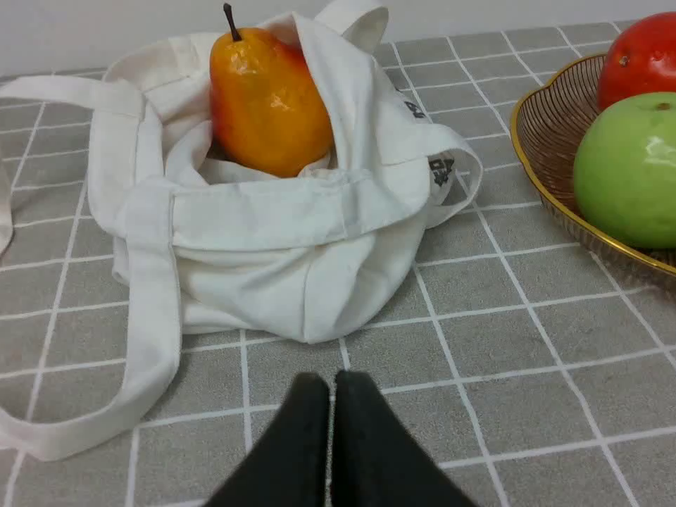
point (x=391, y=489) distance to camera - 8 centimeters.
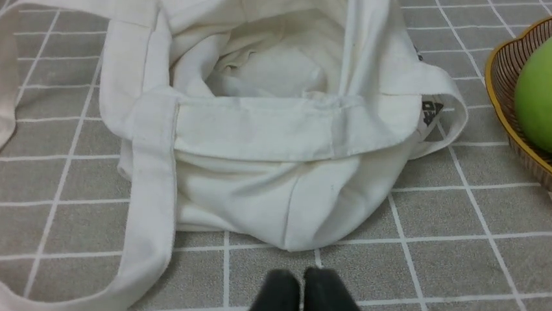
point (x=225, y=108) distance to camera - 28 centimeters.
